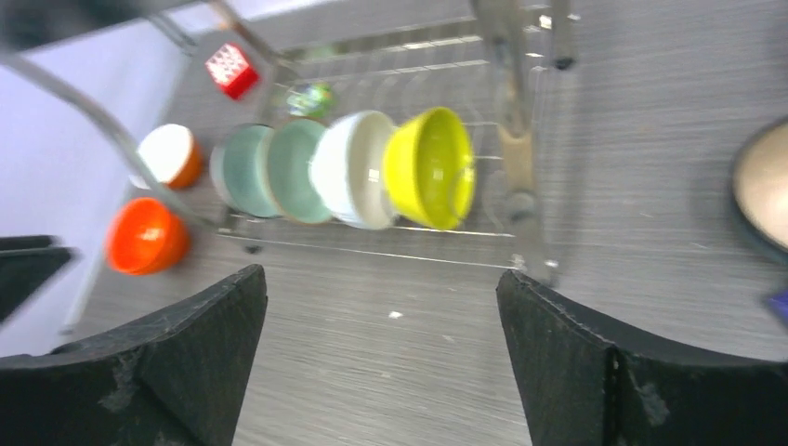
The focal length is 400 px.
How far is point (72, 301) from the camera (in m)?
0.72
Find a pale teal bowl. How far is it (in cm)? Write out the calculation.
Pixel: (296, 137)
Edge pixels: (293, 120), (301, 222)
Span in the image = √((301 − 293)² + (222 − 120)²) = 102 px
Real span ≈ 11.0 cm
Distance = focal length × real span ÷ span in the image = 400 × 11.0 ÷ 102 = 43.1 cm
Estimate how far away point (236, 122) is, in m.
0.68
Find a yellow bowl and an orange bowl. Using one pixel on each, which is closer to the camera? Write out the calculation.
Yellow bowl: at (427, 158), depth ≈ 37.1 cm
Orange bowl: at (149, 234), depth ≈ 60.3 cm
Depths: 37.1 < 60.3
Closer: yellow bowl
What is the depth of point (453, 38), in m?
0.54
